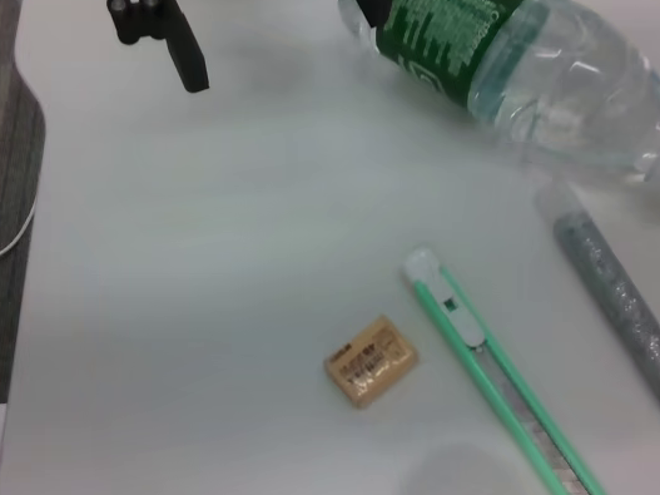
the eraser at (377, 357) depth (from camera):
0.298m
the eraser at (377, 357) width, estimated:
0.031m
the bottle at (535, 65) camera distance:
0.307m
